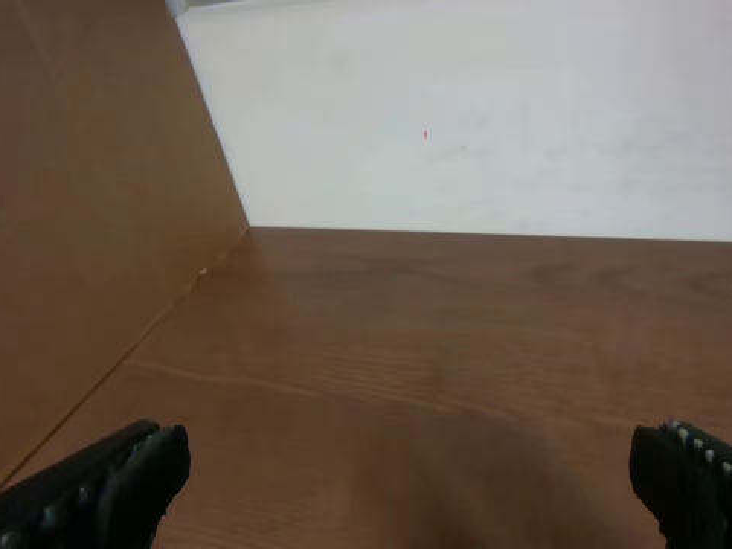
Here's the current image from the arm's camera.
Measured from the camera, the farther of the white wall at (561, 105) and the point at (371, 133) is the point at (371, 133).
